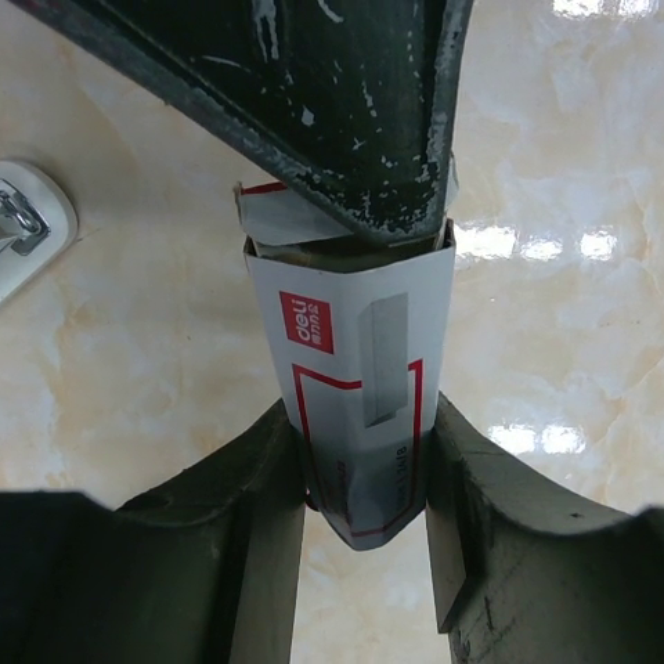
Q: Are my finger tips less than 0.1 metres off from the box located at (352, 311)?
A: yes
